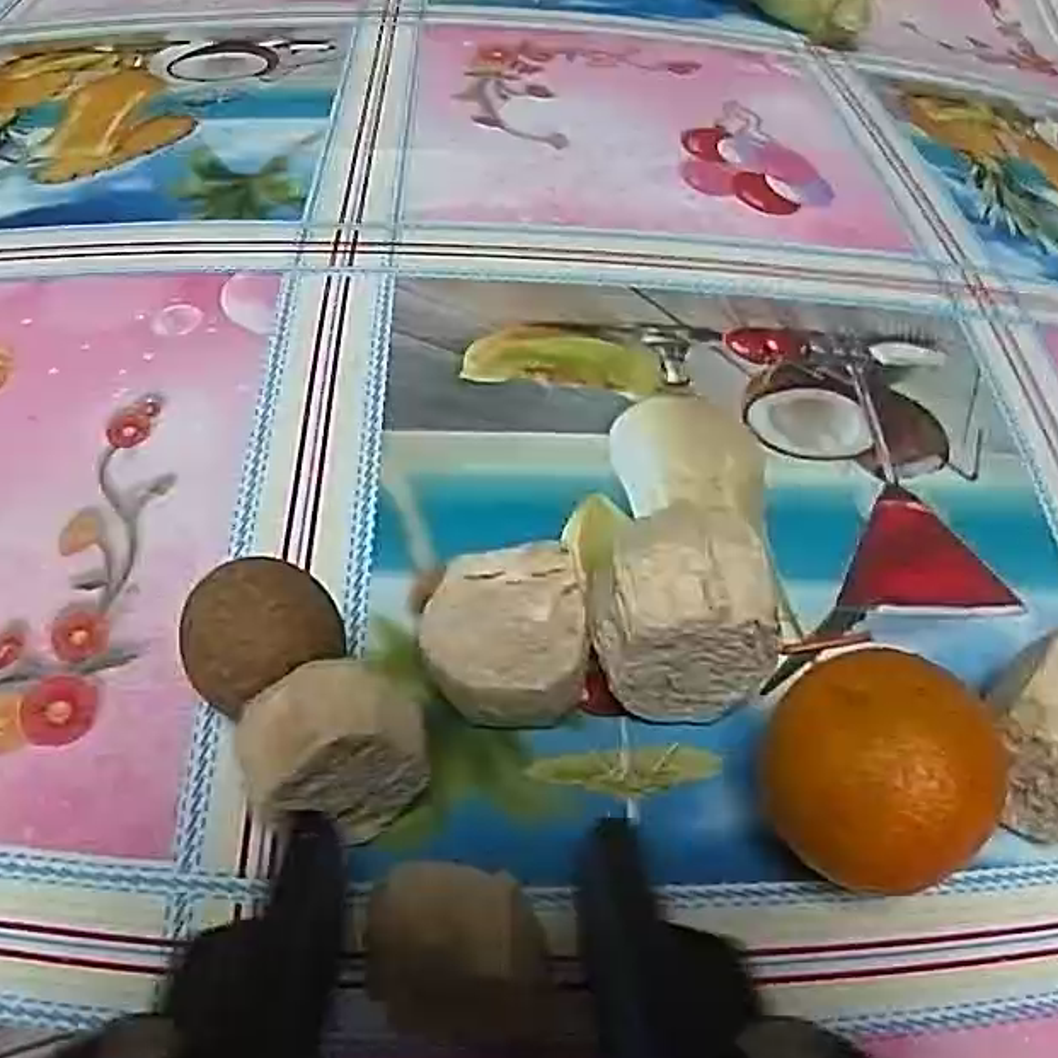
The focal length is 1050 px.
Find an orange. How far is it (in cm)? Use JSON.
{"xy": [876, 762], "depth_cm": 11.2}
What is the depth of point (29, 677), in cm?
14.3
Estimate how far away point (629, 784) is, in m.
0.14
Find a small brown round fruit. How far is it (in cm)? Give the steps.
Location: (261, 615)
Opposite edges: (184, 666), (323, 586)
Apparent size = √((323 − 184)² + (666 − 586)²) = 160 px
Physical size ≈ 2.0 cm
Distance = focal length × physical size / apparent size = 1050 × 2.0 / 160 = 13.1 cm
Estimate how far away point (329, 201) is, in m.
0.23
